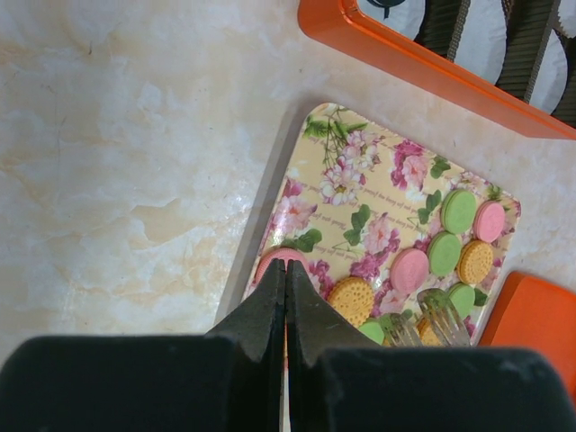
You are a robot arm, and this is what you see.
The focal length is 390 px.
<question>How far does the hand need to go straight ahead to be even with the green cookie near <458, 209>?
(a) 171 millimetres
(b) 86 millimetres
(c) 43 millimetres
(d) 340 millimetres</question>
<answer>a</answer>
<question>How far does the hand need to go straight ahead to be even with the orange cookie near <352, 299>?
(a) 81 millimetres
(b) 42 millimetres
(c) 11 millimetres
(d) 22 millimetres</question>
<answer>a</answer>
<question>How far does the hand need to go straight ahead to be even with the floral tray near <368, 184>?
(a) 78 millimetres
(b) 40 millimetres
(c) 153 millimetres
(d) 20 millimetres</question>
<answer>c</answer>
